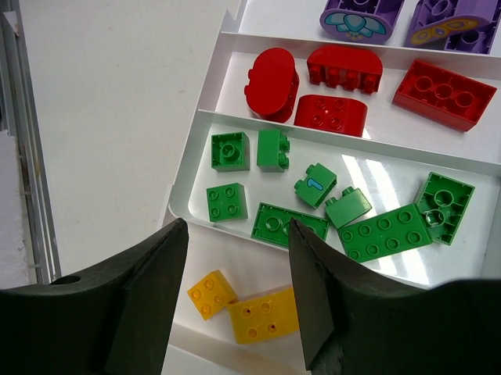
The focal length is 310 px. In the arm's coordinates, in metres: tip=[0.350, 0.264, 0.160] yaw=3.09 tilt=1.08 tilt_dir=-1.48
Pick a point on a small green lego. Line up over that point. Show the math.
Small green lego: pixel (225, 198)
Where the gripper would land: (281, 235)
Offset right in the image: about -0.050 m
Offset up in the image: about 0.033 m
Image right, in the arm's axes = (cos(yaw), sin(yaw)) = (cos(3.09), sin(3.09)) = (-0.999, 0.052)
Image up, in the arm's axes = (-sin(yaw), cos(yaw)) = (-0.052, -0.999)
Move = offset right * image right + offset up * image up = -0.050 * (-0.999, 0.052) + 0.033 * (-0.052, -0.999) = (0.048, -0.036) m
Target = tip + move = (0.350, 0.264) + (0.048, -0.036) = (0.398, 0.228) m
Distance to move = sqrt(0.048^2 + (-0.036)^2) = 0.060 m
Lined up before the move (within 0.02 m)? 0.060 >= 0.02, so no
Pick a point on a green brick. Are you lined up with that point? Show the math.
Green brick: pixel (397, 230)
Where the gripper would land: (281, 235)
Offset right in the image: about 0.092 m
Offset up in the image: about 0.002 m
Image right, in the arm's axes = (cos(yaw), sin(yaw)) = (cos(3.09), sin(3.09)) = (-0.999, 0.052)
Image up, in the arm's axes = (-sin(yaw), cos(yaw)) = (-0.052, -0.999)
Move = offset right * image right + offset up * image up = 0.092 * (-0.999, 0.052) + 0.002 * (-0.052, -0.999) = (-0.092, 0.003) m
Target = tip + move = (0.350, 0.264) + (-0.092, 0.003) = (0.258, 0.267) m
Distance to move = sqrt((-0.092)^2 + 0.003^2) = 0.092 m
Lined up (within 0.02 m)? 0.092 >= 0.02, so no
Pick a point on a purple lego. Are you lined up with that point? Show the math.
Purple lego: pixel (365, 21)
Where the gripper would land: (281, 235)
Offset right in the image: about 0.079 m
Offset up in the image: about 0.174 m
Image right, in the arm's axes = (cos(yaw), sin(yaw)) = (cos(3.09), sin(3.09)) = (-0.999, 0.052)
Image up, in the arm's axes = (-sin(yaw), cos(yaw)) = (-0.052, -0.999)
Move = offset right * image right + offset up * image up = 0.079 * (-0.999, 0.052) + 0.174 * (-0.052, -0.999) = (-0.088, -0.170) m
Target = tip + move = (0.350, 0.264) + (-0.088, -0.170) = (0.262, 0.094) m
Distance to move = sqrt((-0.088)^2 + (-0.170)^2) = 0.191 m
Lined up (within 0.02 m)? 0.191 >= 0.02, so no
